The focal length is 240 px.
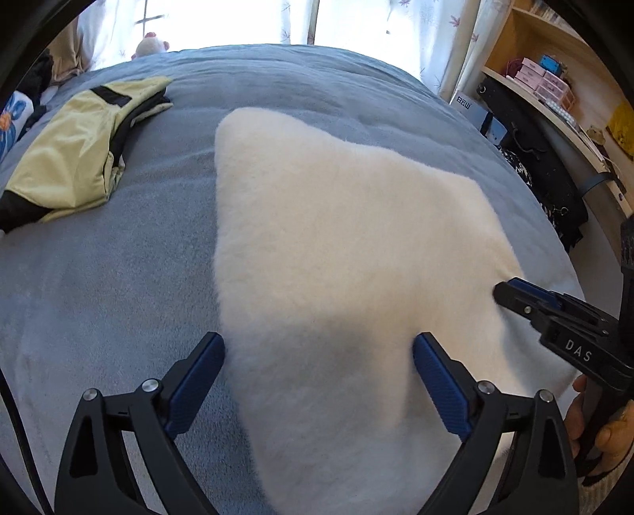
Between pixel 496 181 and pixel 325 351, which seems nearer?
pixel 325 351

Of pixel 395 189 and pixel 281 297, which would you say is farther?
pixel 395 189

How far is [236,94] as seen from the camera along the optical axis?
0.32 metres

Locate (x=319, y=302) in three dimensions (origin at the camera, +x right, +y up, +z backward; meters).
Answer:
(0.002, -0.015, -0.106)

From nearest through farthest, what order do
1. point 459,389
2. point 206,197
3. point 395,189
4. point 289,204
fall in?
point 459,389
point 289,204
point 395,189
point 206,197

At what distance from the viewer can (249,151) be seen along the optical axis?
0.470 feet

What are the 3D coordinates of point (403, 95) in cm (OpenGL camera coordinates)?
(23.7, 46.5, -49.9)

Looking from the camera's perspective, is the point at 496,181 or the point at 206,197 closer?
the point at 206,197

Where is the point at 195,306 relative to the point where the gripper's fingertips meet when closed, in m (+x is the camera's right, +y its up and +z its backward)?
(-0.083, 0.009, -0.024)

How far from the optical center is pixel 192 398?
0.242ft

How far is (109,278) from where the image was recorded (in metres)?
0.14

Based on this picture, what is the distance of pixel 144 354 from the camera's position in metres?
0.13

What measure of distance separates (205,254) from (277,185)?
0.09m

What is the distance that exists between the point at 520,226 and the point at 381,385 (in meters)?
0.44

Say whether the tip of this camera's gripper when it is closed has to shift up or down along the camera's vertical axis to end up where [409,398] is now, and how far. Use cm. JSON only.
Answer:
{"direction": "down", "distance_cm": 2.9}

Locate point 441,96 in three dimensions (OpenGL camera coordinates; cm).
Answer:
(62.9, 85.9, -86.9)

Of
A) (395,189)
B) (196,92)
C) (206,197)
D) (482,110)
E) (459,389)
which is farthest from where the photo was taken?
(482,110)

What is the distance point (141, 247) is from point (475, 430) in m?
0.23

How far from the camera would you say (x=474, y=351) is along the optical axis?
0.436 feet

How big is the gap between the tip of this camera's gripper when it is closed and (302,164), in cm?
9.9

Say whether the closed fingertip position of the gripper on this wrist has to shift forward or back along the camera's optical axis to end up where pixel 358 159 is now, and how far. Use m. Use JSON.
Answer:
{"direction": "forward", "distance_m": 0.029}

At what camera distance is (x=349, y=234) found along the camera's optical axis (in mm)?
125

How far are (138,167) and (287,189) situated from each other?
220 millimetres

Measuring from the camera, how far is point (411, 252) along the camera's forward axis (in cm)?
13.8

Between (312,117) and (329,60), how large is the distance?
0.48 metres

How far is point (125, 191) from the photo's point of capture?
19.1 centimetres
